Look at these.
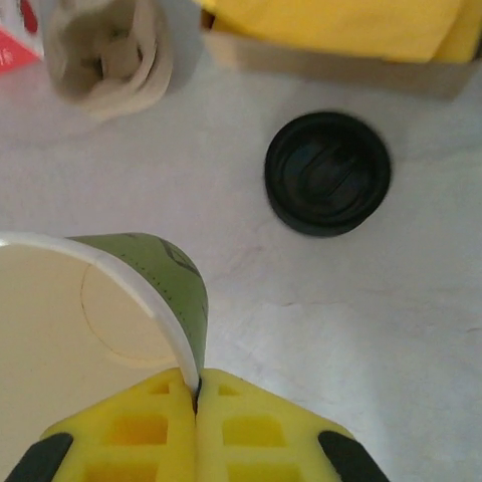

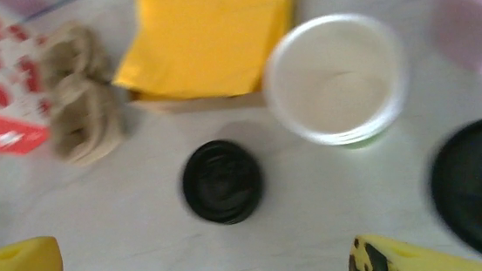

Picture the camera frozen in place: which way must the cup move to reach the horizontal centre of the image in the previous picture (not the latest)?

Right.

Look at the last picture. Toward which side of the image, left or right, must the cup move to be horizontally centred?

Left.

